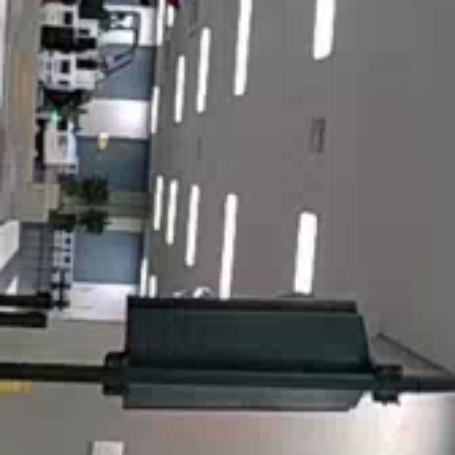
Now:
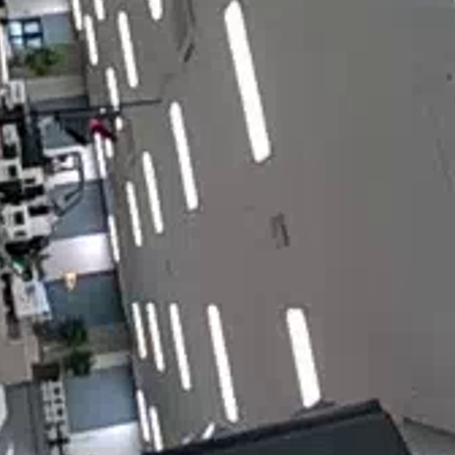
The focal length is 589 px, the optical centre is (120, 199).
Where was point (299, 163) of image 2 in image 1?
[358, 72]
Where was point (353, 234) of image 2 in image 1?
[387, 153]
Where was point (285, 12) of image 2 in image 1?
out of view
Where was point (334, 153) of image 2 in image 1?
[394, 67]
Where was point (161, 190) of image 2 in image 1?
[212, 70]
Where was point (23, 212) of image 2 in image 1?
[70, 62]
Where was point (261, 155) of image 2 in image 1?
[320, 54]
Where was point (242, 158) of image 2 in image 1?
[301, 53]
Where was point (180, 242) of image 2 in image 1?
[218, 126]
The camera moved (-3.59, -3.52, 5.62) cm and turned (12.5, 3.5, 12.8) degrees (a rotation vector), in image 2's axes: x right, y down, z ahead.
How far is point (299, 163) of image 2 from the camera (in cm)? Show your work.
Same point in image 1: (358, 72)
Lens distortion: small
With the camera's turn undone = (358, 72) rotated by (-12.5, -3.5, -12.8) degrees = (293, 160)
Parallax in x = 293 - 299 = -6 px, too small to triangulate
Depth ≈ 383.0 cm
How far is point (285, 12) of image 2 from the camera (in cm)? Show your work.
Same point in image 1: out of view, so can't triangulate
Depth ≈ 369.2 cm
